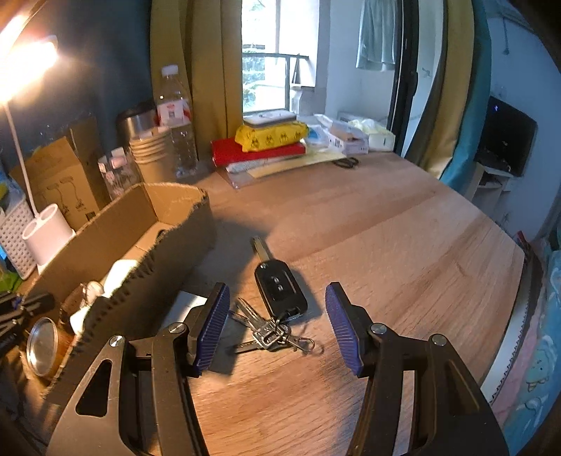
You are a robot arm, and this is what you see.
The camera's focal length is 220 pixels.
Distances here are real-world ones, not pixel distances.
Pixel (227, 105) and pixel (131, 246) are 33.8 cm apart.
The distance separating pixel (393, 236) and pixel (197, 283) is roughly 25.0 cm.
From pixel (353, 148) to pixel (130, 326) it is 50.5 cm.
